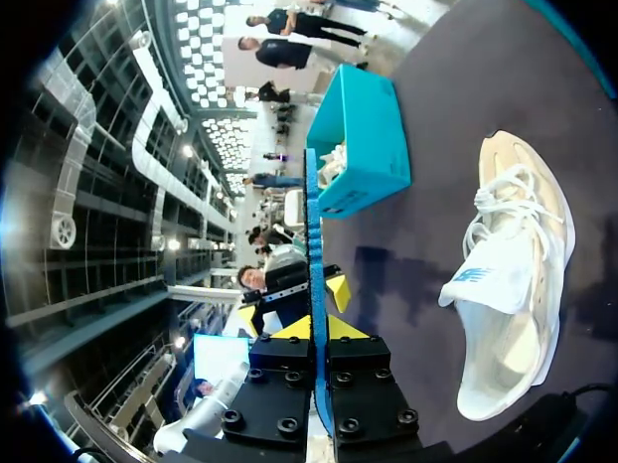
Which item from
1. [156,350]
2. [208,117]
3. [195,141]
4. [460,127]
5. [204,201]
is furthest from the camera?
[204,201]

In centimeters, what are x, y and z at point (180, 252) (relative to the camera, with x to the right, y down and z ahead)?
(-437.2, 67.8, 610.3)

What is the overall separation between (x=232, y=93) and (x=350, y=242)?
21.896 ft

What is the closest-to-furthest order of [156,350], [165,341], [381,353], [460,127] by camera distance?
[381,353]
[460,127]
[156,350]
[165,341]

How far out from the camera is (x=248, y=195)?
7.067 metres

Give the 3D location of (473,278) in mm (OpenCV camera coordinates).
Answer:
(94, 26, 91)

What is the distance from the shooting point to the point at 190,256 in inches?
256.86

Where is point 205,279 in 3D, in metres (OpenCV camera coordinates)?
(-3.909, 1.761, 7.006)

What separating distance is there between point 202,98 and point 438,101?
286.81 inches

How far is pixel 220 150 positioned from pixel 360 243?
26.153ft

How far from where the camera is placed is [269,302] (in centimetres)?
25.6

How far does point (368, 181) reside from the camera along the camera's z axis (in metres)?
0.370

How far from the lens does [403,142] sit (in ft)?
1.206

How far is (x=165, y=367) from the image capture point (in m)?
4.260

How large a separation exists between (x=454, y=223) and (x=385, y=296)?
238 mm

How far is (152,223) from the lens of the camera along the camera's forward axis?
14.834 ft

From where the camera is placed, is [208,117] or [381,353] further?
[208,117]

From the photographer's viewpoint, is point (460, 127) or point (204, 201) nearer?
point (460, 127)

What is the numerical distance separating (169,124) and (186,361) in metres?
7.482

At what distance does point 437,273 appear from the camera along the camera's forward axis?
282mm

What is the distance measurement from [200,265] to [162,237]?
236.8cm

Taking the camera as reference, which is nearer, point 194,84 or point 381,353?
point 381,353

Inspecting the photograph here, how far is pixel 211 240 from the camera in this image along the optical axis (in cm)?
745.4
